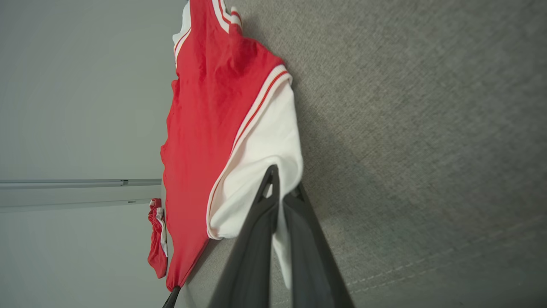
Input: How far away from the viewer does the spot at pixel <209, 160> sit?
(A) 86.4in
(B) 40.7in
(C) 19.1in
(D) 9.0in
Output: D
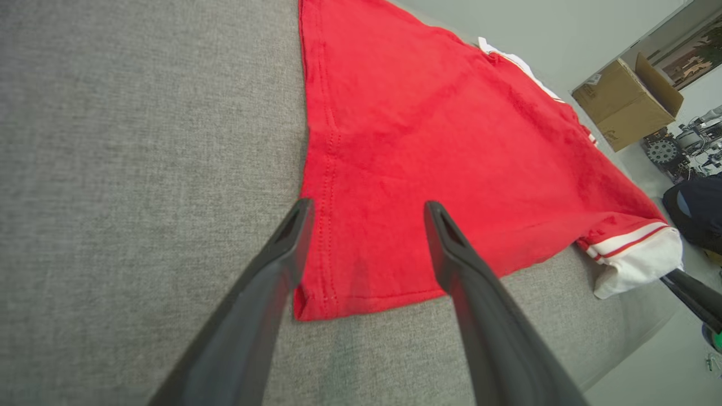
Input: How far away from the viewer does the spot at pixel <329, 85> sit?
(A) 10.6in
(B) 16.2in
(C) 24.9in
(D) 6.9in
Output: D
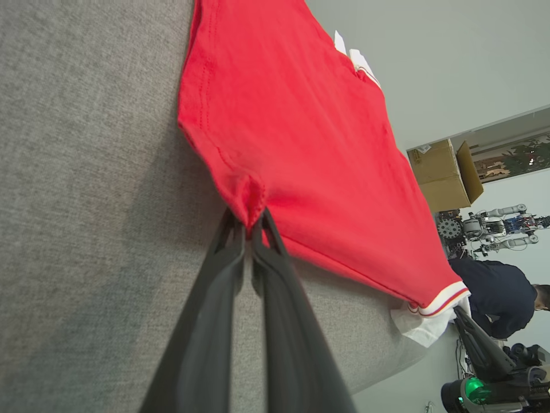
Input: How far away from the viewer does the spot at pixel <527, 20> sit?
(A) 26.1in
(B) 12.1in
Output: A
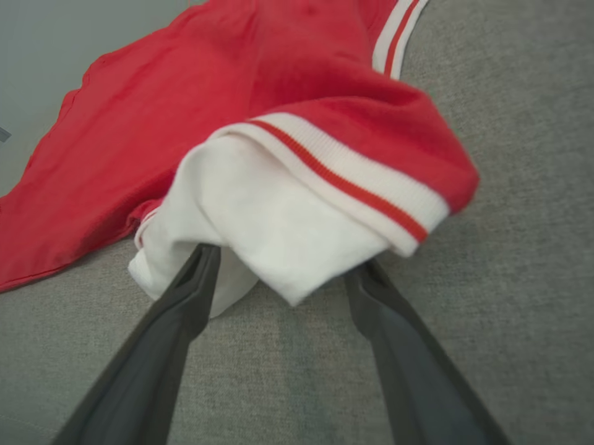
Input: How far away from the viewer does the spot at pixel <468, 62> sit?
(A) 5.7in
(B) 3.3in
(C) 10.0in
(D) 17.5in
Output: A
